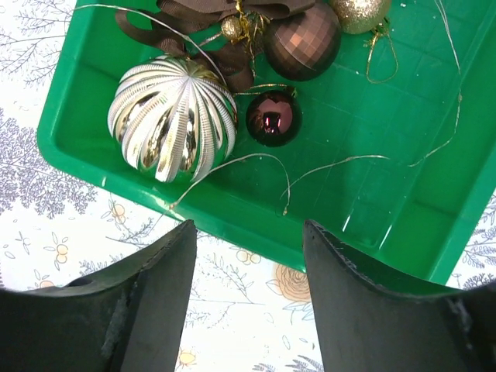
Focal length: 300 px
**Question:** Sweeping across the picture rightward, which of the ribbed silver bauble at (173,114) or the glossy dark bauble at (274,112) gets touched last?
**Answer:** The glossy dark bauble.

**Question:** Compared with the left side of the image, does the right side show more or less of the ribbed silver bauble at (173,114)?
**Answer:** Less.

